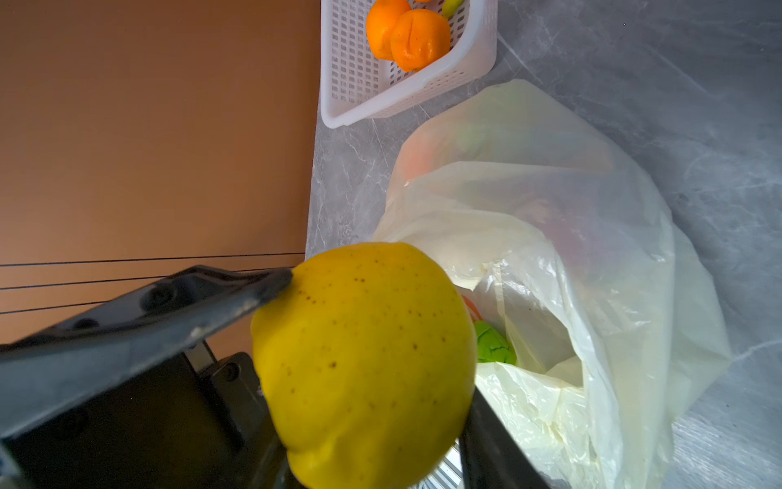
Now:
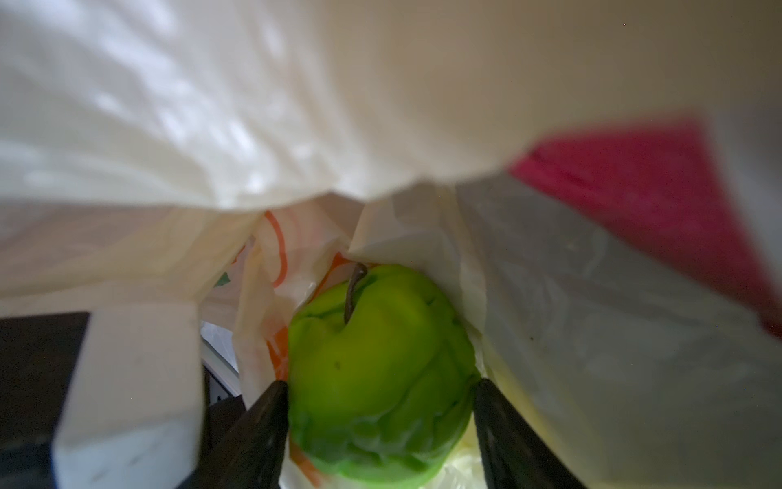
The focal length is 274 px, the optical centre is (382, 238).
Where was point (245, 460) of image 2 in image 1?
on the gripper
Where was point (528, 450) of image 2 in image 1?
on the gripper
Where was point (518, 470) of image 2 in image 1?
on the gripper
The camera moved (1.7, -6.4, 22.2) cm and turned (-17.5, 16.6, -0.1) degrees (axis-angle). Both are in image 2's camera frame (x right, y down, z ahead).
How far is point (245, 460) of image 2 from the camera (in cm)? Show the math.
Match in image 1: it moves with the camera, so can't triangulate
Depth by eye ≈ 6.7 cm
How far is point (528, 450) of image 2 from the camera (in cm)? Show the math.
Match in image 1: it moves with the camera, so can't triangulate
Depth by eye ≈ 6.4 cm
